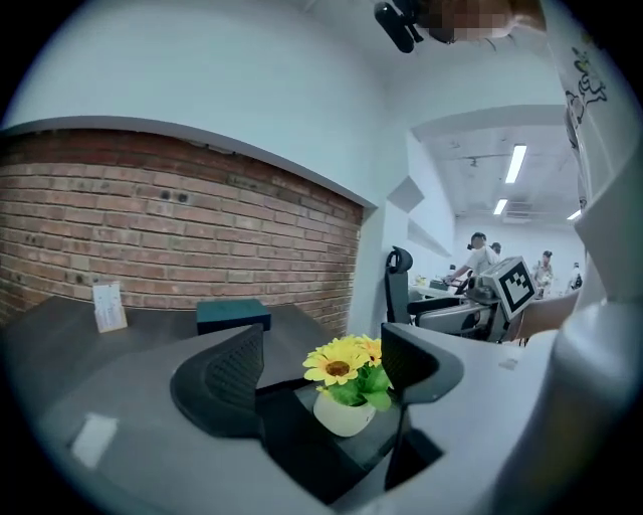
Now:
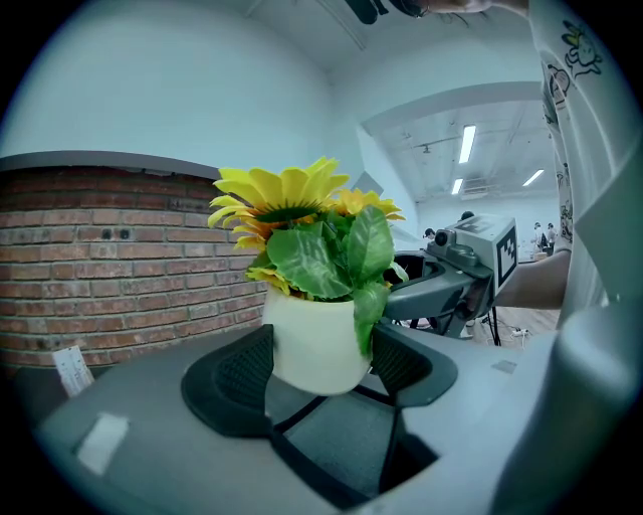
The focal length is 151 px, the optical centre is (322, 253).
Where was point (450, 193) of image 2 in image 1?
[492, 213]
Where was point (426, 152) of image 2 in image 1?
[473, 165]
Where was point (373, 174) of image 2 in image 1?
[416, 180]
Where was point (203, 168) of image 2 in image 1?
[261, 152]
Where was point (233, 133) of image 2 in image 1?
[292, 124]
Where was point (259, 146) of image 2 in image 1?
[314, 139]
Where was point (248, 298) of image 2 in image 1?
[281, 274]
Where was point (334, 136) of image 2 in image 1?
[383, 137]
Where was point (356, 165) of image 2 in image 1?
[400, 169]
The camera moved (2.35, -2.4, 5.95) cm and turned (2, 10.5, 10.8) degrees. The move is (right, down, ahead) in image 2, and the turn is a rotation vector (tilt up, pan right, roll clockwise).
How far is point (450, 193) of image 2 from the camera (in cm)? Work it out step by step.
Same point in image 1: (492, 213)
Lens distortion: too large to triangulate
Depth ≈ 415.9 cm
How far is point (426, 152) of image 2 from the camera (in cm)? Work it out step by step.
Same point in image 1: (473, 165)
Lens distortion: too large to triangulate
Depth ≈ 241.7 cm
